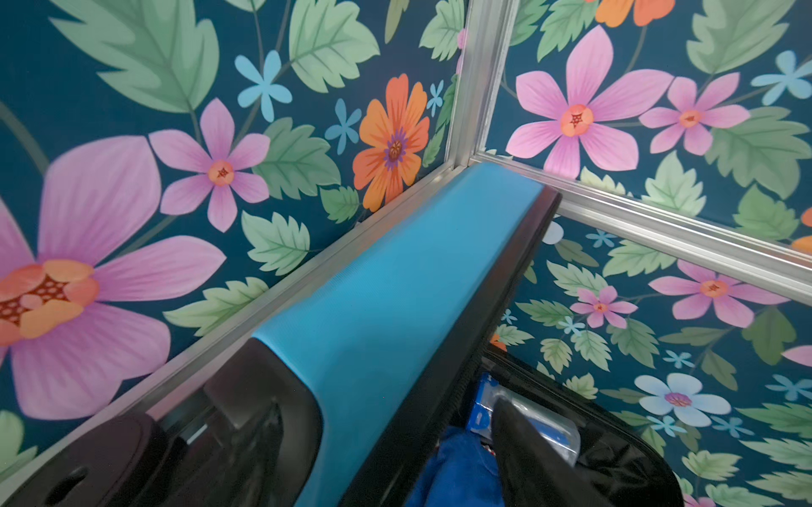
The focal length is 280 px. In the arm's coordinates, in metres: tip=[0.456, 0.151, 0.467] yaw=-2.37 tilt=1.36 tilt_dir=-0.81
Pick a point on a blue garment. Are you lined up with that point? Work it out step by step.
Blue garment: at (458, 481)
Where the gripper would land if lowered straight down: (383, 449)
Gap right in the picture: about 0.120 m
Gap up in the picture: about 0.082 m (as if seen from straight overhead; perspective puts the point's pixel below the landing spot)
Picture right, in the arm's axes = (cos(yaw), sin(yaw)) = (cos(-2.37), sin(-2.37)) = (-0.717, -0.697)
Picture up, in the arm's axes = (-sin(yaw), cos(yaw)) = (0.697, -0.717)
Move = gap right * picture right + gap up * picture up = 0.120 * (-0.717, -0.697) + 0.082 * (0.697, -0.717) = (-0.029, -0.142) m
New position = tip + move = (0.456, 0.151) + (-0.029, -0.142) = (0.427, 0.009) m
Length of the move = sqrt((-0.029)^2 + (-0.142)^2) = 0.145 m
Lined up (within 0.02 m)? 0.145 >= 0.02, so no
